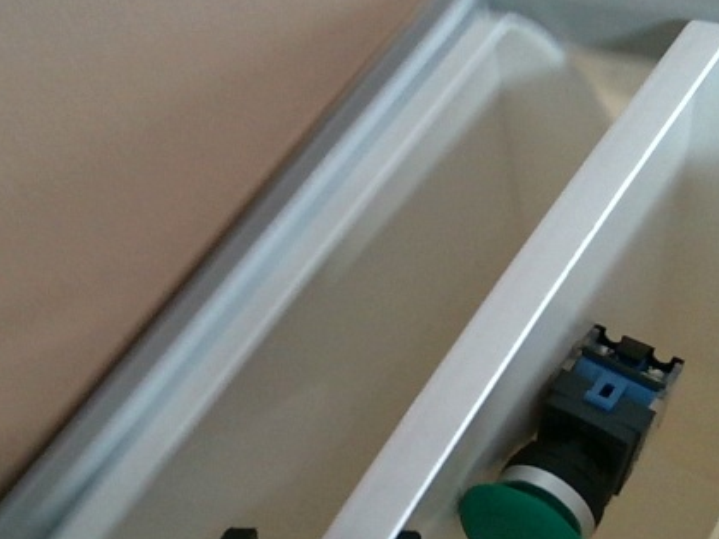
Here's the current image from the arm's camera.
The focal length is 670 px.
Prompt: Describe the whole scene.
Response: A close, tilted view shows pale, open compartments separated by a light-coloured wall, with a plain brownish surface at the upper left. A push button with a green cap and a black and blue body lies in the compartment on the right. Small dark tips, probably the gripper's, show at the bottom edge.

Prompt: The point located at (562, 290) — depth, in meters? Use a full sentence.
Response: Seen from the camera, the point located at (562, 290) lies at a depth of 0.159 meters.

Prompt: I need to know: is the point at (243, 195) nearer the camera than the point at (38, 529) is? Answer yes or no.
Response: No

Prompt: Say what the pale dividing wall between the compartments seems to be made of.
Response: Probably plastic

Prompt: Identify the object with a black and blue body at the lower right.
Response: A push button switch

Prompt: What distance is the green button located at (572, 473) from the camera at, in meters? Use a full sentence.
Response: The z-distance from the camera to the green button located at (572, 473) is 0.173 meters.

